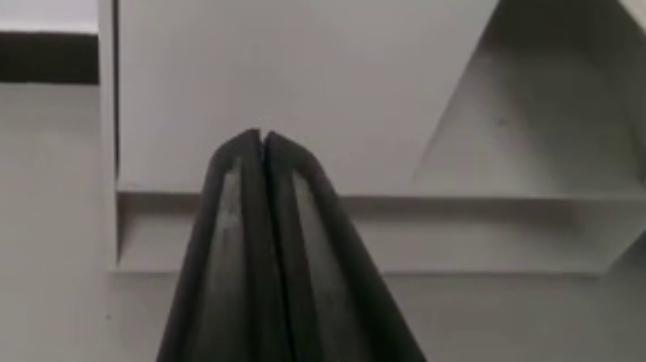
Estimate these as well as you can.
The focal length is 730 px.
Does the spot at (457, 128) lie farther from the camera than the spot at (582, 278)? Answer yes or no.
no
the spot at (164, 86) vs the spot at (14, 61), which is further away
the spot at (14, 61)
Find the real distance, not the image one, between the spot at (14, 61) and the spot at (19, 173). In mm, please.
118 mm
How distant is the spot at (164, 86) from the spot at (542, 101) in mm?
356 mm
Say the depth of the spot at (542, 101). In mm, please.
659 mm
